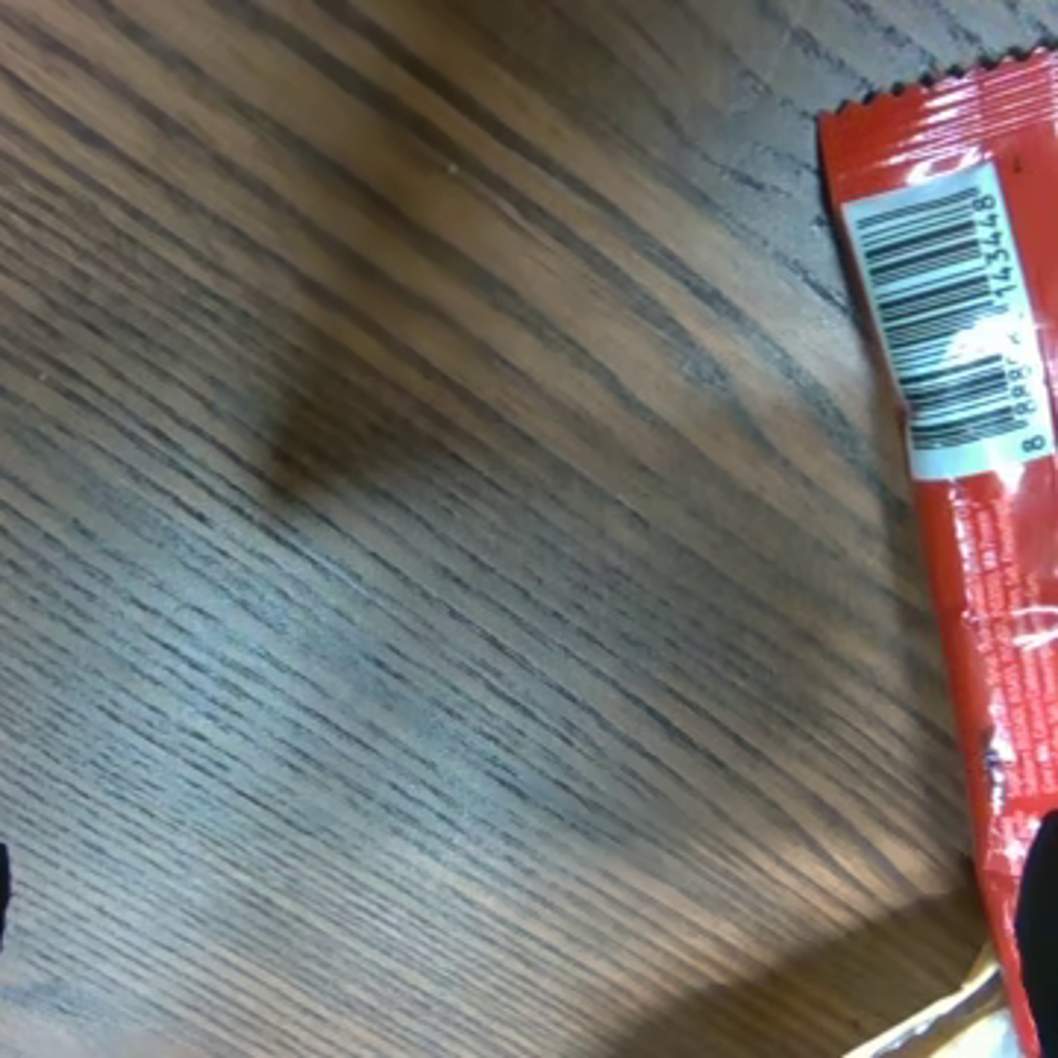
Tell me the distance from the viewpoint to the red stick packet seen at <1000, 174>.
About 4.0 inches.
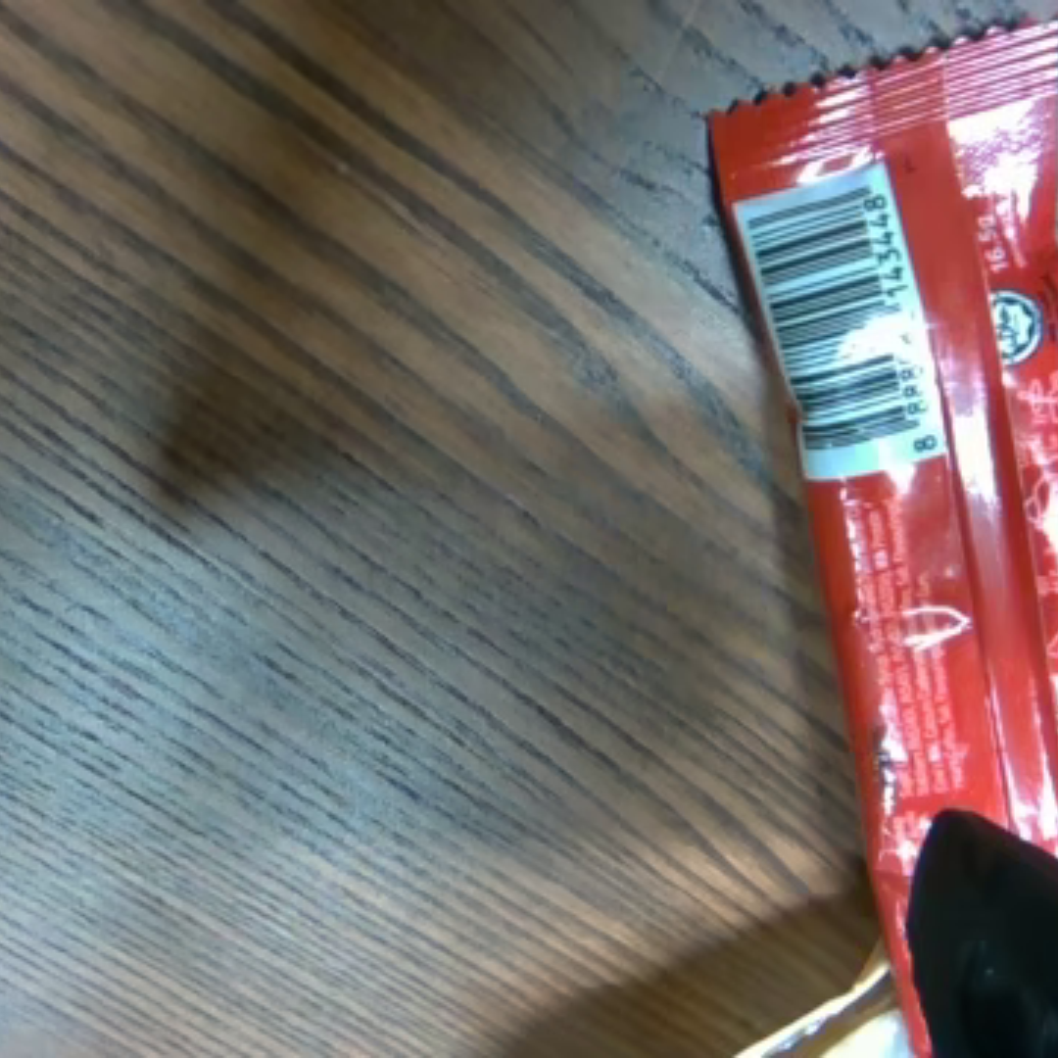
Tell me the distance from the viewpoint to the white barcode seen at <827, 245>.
About 4.1 inches.
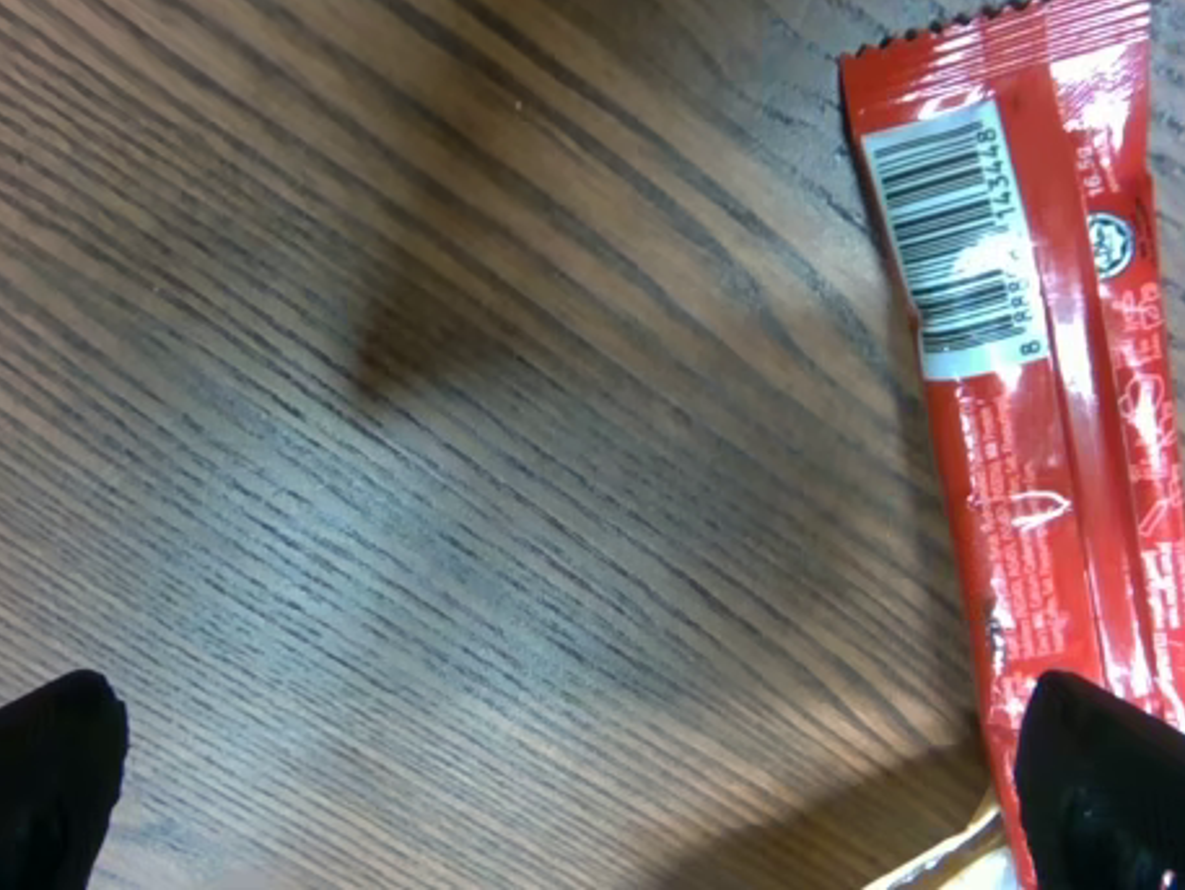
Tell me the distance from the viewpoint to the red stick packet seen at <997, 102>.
About 4.0 inches.
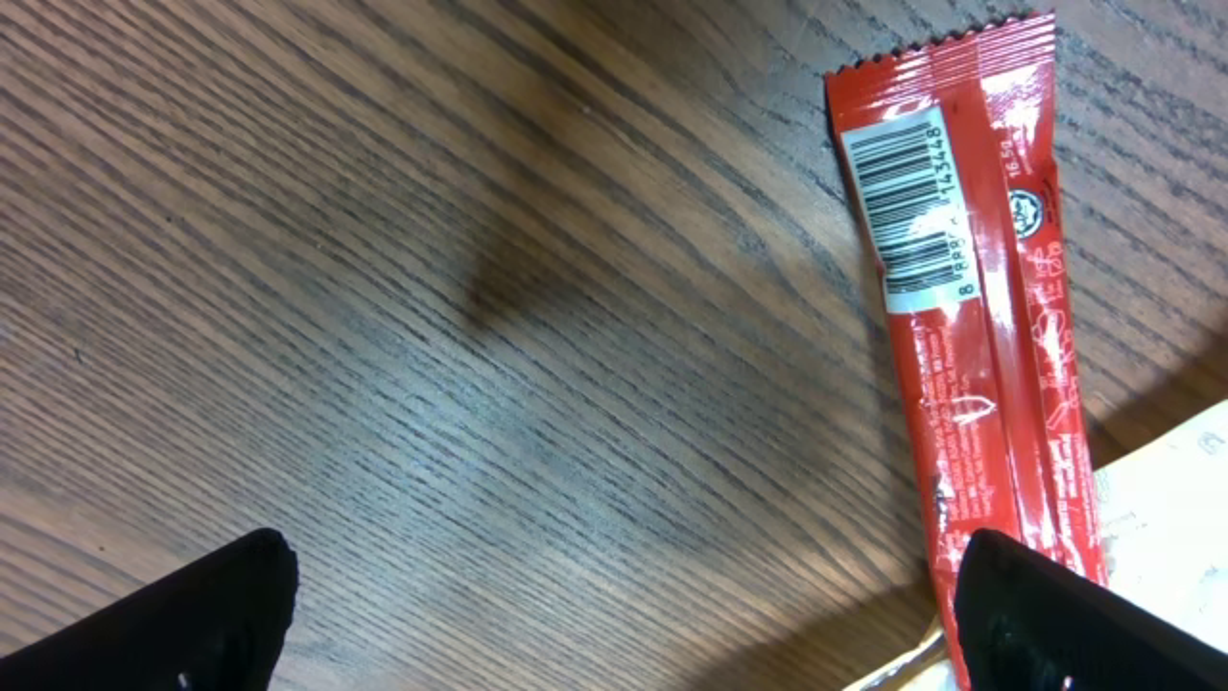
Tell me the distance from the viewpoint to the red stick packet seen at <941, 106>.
About 3.9 inches.
